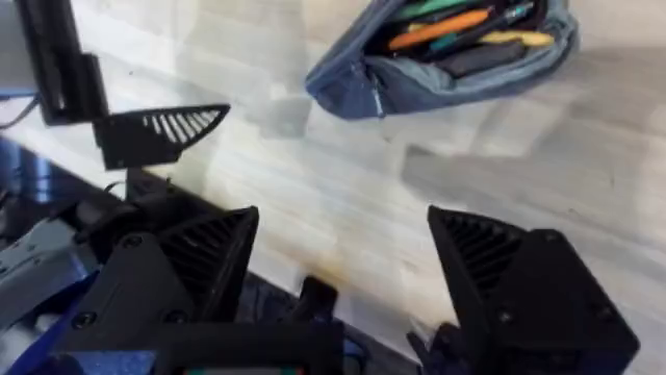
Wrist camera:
Q1. Okay, point x=398, y=229 versus point x=611, y=47: which one's closer to the camera?
A1. point x=611, y=47

Q2. Okay, point x=409, y=82 versus point x=443, y=308: which one's closer to the camera?
A2. point x=409, y=82

Q3. Okay, point x=40, y=40 versus point x=283, y=201: which one's closer to the camera?
A3. point x=40, y=40

Q4. Quick one: depth of point x=625, y=128?
A4. 31.1 cm

Q5. What's the distance between point x=283, y=201 and point x=625, y=128?
A5. 35.5 cm

